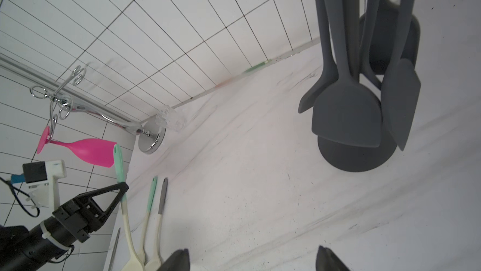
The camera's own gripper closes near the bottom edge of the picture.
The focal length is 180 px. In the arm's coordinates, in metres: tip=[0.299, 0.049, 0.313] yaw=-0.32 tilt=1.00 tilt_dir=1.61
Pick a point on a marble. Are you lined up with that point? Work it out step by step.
Marble: at (416, 221)
Going straight down, the gripper lands at: (329, 252)
Gap right in the picture ≈ 0.135 m
Gap up in the picture ≈ 0.044 m
Picture right, in the arm's axes = (cos(yaw), sin(yaw)) = (cos(-0.32), sin(-0.32)) = (0.949, -0.315)
Picture up, in the arm's axes = (-sin(yaw), cos(yaw)) = (0.315, 0.949)
Move = gap right × picture right + gap up × picture up = 0.135 × (0.949, -0.315) + 0.044 × (0.315, 0.949) = (0.142, -0.001) m
Goal = tip + move = (0.299, 0.049) + (0.142, -0.001) = (0.441, 0.048) m
Distance to move = √(0.142² + (-0.001)²) = 0.142 m
Lined up (within 0.02 m)? 0.142 ≥ 0.02, so no
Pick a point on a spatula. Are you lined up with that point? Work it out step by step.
Spatula: at (346, 96)
Going straight down, the gripper lands at: (329, 252)
Gap right in the picture ≈ 0.069 m
Gap up in the picture ≈ 0.166 m
Picture right, in the arm's axes = (cos(yaw), sin(yaw)) = (cos(-0.32), sin(-0.32)) = (0.949, -0.315)
Picture up, in the arm's axes = (-sin(yaw), cos(yaw)) = (0.315, 0.949)
Move = gap right × picture right + gap up × picture up = 0.069 × (0.949, -0.315) + 0.166 × (0.315, 0.949) = (0.118, 0.136) m
Goal = tip + move = (0.299, 0.049) + (0.118, 0.136) = (0.417, 0.185) m
Distance to move = √(0.118² + 0.136²) = 0.180 m
Lined up (within 0.02 m)? 0.180 ≥ 0.02, so no
